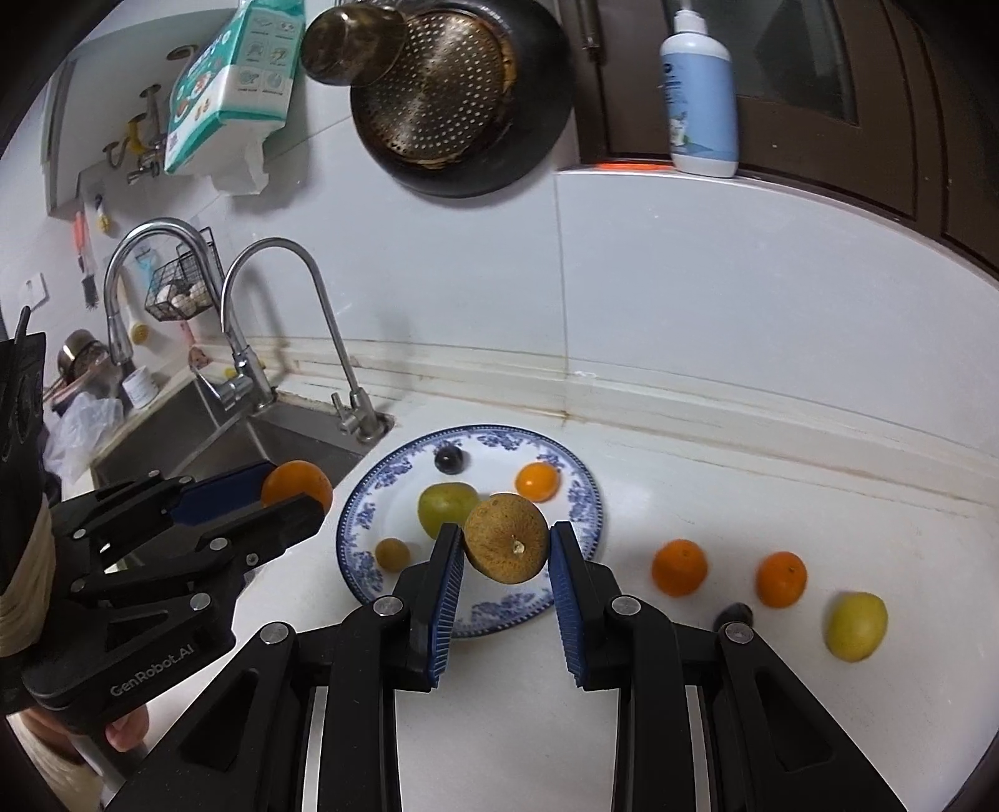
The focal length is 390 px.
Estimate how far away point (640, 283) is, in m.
0.31
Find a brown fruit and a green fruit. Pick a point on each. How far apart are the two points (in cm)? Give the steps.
Brown fruit: at (504, 528), depth: about 11.2 cm
Green fruit: at (449, 500), depth: about 27.6 cm
Offset in the image plane: about 4.6 cm
Depth offset = 27.6 - 11.2 = 16.4 cm
Total distance = sqrt(offset in the image plane^2 + depth offset^2) = sqrt(4.6^2 + 16.4^2) = 17.0 cm
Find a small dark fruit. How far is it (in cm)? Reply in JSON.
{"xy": [449, 458], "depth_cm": 35.0}
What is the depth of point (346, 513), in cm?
31.7
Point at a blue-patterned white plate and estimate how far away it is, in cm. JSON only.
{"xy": [379, 508], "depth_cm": 32.8}
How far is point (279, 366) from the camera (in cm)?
62.7
